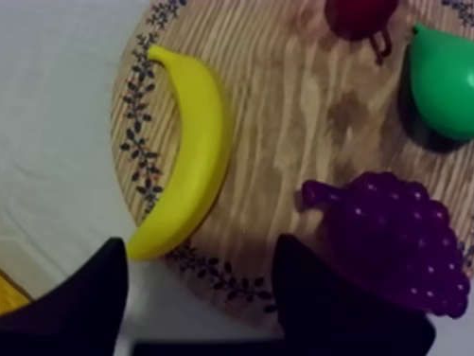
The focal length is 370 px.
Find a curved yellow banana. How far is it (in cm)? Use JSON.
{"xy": [183, 206], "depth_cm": 23.7}
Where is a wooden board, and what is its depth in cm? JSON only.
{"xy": [328, 126], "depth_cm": 25.2}
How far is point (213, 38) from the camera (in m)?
0.280
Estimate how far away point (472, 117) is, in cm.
17.9
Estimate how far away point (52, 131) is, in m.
0.318
